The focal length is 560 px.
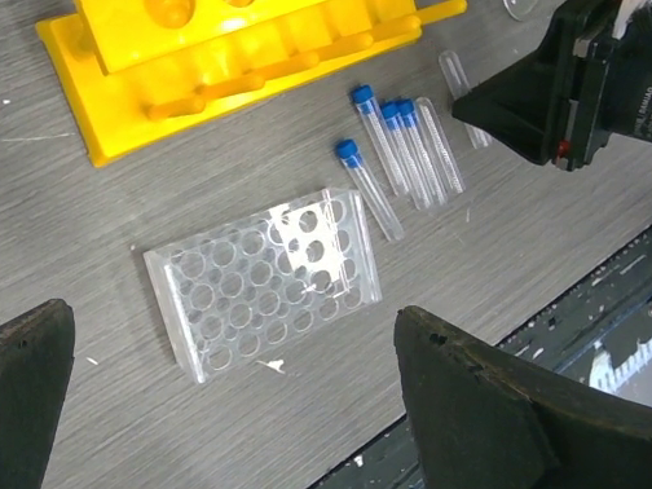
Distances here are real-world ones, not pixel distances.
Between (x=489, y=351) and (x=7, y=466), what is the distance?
0.312 ft

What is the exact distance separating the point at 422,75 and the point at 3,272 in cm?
30.4

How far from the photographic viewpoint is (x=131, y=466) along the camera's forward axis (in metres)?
0.33

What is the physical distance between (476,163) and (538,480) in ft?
1.28

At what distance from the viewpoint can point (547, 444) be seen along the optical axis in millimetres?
81

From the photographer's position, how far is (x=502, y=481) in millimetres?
93

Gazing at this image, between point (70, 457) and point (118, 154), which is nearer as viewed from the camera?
point (118, 154)

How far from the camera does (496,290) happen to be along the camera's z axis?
0.48m

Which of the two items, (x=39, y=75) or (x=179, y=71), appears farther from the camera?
(x=179, y=71)

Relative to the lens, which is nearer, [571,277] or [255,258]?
[255,258]

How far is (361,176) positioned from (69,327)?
27.4 centimetres

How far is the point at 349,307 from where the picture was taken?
0.36 m

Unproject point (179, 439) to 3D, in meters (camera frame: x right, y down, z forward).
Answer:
(-0.093, 0.123, 0.343)

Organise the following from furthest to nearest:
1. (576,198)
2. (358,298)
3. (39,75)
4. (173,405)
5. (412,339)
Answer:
(576,198) → (358,298) → (173,405) → (39,75) → (412,339)

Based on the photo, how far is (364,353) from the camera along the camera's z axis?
417mm

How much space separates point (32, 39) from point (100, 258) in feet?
0.40

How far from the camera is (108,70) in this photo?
20.8cm

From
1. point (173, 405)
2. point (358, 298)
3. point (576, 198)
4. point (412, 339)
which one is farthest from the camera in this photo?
point (576, 198)

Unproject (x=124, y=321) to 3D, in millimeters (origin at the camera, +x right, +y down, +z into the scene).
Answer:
(-117, 45, 314)

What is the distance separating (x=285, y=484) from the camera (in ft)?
1.29

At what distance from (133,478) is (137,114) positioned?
21.8 centimetres

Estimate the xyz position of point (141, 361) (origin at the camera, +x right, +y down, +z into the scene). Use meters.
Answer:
(-0.110, 0.070, 0.322)

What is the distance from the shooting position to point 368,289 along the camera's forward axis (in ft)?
1.19
